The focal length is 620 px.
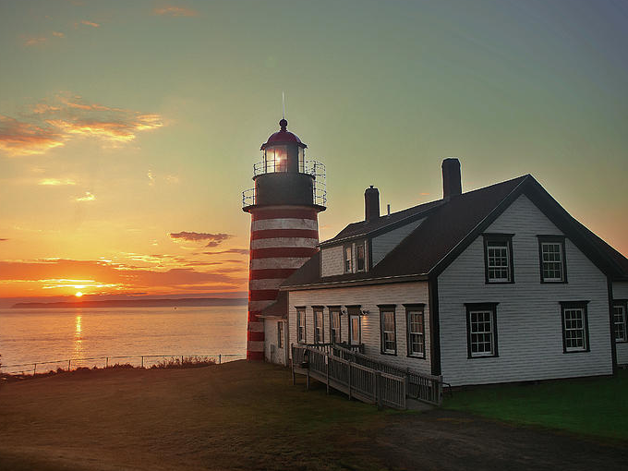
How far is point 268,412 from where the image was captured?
815 inches

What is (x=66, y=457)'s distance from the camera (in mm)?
12790

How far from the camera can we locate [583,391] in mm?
23260

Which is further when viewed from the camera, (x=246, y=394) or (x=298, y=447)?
(x=246, y=394)

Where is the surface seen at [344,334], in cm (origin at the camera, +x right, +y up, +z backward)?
(143, -478, -2990)

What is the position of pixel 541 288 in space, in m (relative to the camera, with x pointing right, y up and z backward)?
(9.36, -2.19, -26.00)

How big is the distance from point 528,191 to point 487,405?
32.5ft

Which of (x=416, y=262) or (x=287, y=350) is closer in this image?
(x=416, y=262)

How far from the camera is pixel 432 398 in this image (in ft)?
69.7

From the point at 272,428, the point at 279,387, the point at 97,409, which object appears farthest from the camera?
the point at 279,387

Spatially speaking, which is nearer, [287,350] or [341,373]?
[341,373]

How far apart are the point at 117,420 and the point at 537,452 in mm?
12828

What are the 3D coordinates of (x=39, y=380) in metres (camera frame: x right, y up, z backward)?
(-15.68, -8.26, -34.67)

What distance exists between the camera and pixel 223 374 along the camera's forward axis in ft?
109

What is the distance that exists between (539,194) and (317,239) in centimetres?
1727

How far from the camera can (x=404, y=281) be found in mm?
25006

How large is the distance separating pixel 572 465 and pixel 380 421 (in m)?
6.36

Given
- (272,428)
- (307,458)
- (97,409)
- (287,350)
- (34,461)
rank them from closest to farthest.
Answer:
(34,461) → (307,458) → (272,428) → (97,409) → (287,350)

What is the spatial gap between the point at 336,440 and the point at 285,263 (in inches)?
939

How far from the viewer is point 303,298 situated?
3457cm

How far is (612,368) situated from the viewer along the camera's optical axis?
26.9 m

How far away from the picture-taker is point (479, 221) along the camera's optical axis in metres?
24.7

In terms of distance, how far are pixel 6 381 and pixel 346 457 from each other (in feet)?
89.3
